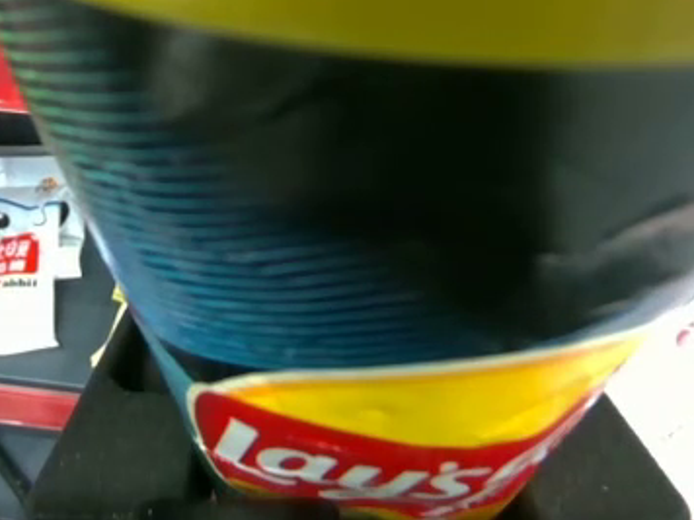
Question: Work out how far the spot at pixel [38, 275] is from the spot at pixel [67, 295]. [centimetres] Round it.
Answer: 4

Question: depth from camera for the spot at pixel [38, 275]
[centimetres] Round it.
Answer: 60

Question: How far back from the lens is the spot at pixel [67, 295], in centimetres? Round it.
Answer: 62

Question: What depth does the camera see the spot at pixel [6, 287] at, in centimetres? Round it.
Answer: 59

